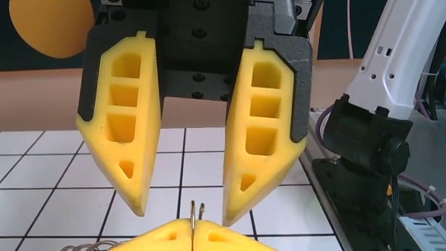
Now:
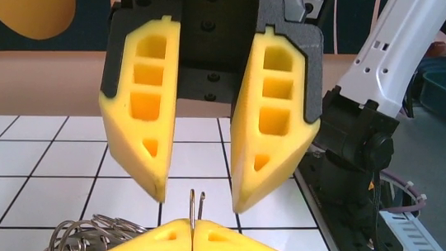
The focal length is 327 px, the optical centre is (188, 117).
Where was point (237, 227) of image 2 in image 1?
[253, 234]
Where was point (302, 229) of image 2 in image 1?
[320, 236]
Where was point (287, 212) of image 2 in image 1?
[305, 219]
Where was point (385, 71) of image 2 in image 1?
[391, 76]
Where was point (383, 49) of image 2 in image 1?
[387, 54]
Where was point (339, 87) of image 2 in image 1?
[347, 96]
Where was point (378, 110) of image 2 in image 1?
[389, 116]
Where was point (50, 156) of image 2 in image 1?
[73, 168]
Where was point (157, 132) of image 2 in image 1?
moved
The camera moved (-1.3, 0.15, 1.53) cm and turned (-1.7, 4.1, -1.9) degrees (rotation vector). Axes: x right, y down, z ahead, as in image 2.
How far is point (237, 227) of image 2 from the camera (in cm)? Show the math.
Same point in image 1: (253, 234)
Lens distortion: small
With the camera's turn undone = (253, 234) rotated by (1.7, -4.1, 1.9) degrees = (225, 224)
Parallax in x = 225 - 237 = -12 px
Pixels from centre = 225 - 188 = 37 px
Depth = (focal length × move right - pixels from centre × move ahead) / parallax = (327 × (-1.3) - 37 × 1.53) / (-12) = (-425.1 - 56.61) / (-12) = -481.71 / (-12) = 40.1 cm
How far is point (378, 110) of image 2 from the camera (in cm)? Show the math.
Same point in image 1: (389, 116)
Lens distortion: small
With the camera's turn undone = (389, 116) rotated by (1.7, -4.1, 1.9) degrees = (358, 113)
Parallax in x = 358 - 378 = -20 px
Pixels from centre = 358 - 188 = 170 px
Depth = (focal length × move right - pixels from centre × move ahead) / parallax = (327 × (-1.3) - 170 × 1.53) / (-20) = (-425.1 - 260.1) / (-20) = -685.2 / (-20) = 34.3 cm
